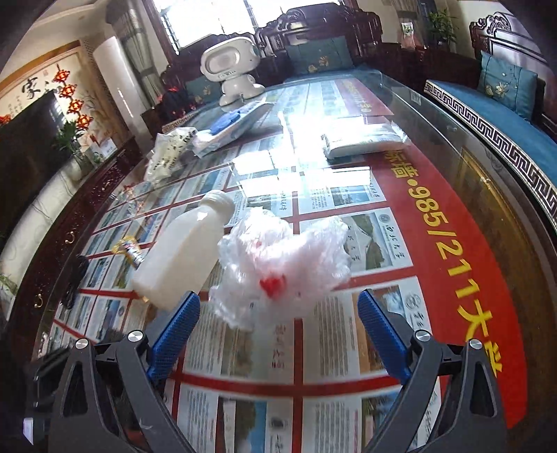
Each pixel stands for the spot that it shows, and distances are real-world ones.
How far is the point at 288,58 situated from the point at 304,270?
193.9cm

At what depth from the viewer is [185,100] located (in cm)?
157.7

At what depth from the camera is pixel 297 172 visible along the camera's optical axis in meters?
0.282

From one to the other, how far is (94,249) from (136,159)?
5.425 feet

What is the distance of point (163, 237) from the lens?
0.179 metres

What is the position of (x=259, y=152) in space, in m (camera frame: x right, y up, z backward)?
(-0.032, 0.145, -0.358)

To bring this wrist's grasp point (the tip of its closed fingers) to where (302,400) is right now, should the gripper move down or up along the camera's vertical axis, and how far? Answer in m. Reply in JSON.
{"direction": "down", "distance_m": 0.076}

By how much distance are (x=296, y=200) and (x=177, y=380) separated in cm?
22.4

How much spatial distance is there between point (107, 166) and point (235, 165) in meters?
1.641

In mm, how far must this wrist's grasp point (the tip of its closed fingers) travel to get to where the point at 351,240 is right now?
93

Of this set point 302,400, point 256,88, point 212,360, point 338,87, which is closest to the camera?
point 302,400

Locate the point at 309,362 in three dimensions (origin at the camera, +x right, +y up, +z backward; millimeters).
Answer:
(23, -90, -130)

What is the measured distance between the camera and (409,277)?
0.482 feet

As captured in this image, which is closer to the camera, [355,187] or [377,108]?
[355,187]

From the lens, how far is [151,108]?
54.85 inches

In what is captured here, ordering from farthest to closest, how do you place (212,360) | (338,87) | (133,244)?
1. (338,87)
2. (133,244)
3. (212,360)

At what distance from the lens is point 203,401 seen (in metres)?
0.124

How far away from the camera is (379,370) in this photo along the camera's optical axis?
0.111 m

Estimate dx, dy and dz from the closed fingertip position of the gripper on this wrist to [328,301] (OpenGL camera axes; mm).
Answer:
(38, -16, -28)

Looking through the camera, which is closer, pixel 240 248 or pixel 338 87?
pixel 240 248

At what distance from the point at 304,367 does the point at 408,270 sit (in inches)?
4.38

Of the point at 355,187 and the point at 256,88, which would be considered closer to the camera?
the point at 355,187

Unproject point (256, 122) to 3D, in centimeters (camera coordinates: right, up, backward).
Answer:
(-5.3, 28.0, -48.4)

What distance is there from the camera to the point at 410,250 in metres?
0.161

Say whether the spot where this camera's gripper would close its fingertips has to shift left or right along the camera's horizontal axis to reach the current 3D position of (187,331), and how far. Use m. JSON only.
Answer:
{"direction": "left", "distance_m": 0.046}

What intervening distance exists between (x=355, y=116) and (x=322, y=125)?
0.080 m

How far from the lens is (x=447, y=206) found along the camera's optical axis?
0.574ft
